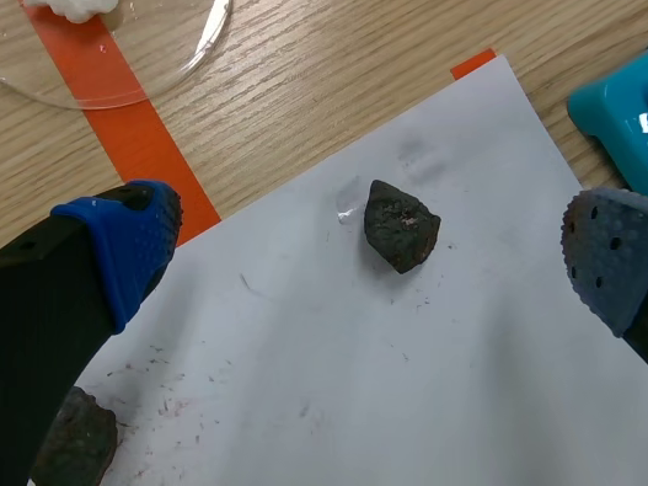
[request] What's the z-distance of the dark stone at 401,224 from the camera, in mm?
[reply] Approximately 141 mm.
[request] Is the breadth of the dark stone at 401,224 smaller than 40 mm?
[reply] Yes
